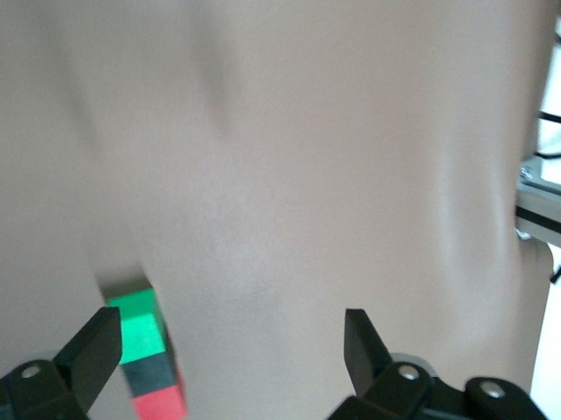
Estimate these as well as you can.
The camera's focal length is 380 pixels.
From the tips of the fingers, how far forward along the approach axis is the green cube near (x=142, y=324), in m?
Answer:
~0.108 m
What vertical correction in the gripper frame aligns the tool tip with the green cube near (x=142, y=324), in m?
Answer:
down 0.046 m
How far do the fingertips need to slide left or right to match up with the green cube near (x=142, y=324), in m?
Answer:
left 0.074 m
